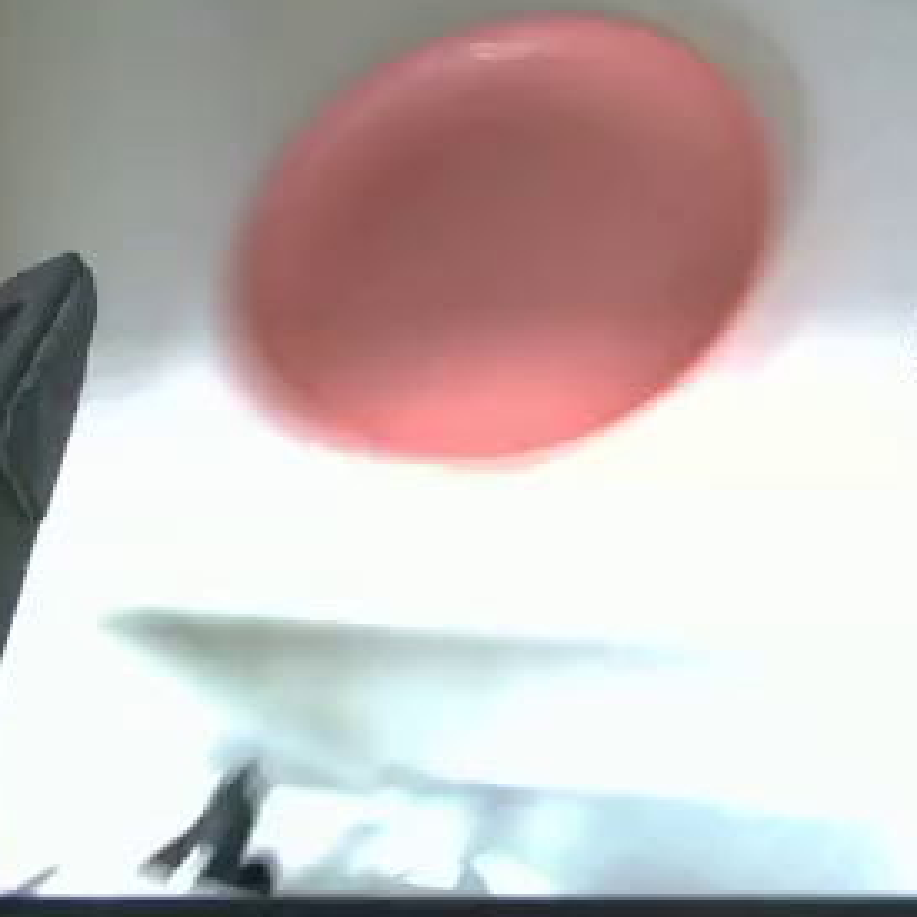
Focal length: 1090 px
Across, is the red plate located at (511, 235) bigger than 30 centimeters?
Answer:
Nope
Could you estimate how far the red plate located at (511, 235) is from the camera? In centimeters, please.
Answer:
Maybe 32.9 centimeters.
